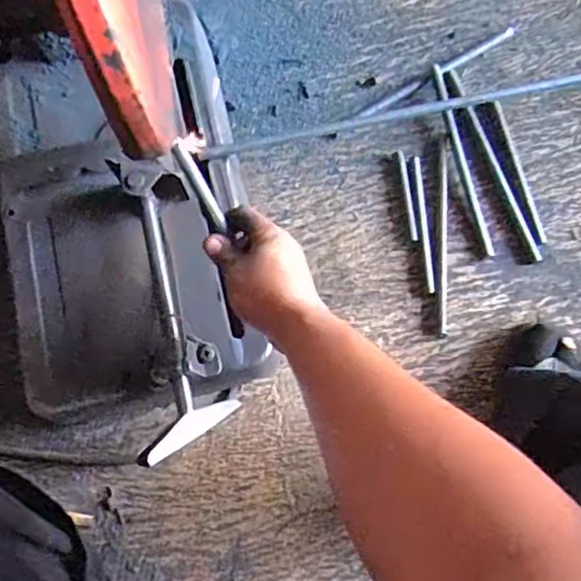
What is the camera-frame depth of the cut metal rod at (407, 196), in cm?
70.2
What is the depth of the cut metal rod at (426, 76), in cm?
73.8
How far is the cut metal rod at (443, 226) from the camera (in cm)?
68.9
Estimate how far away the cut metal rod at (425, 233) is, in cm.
69.2
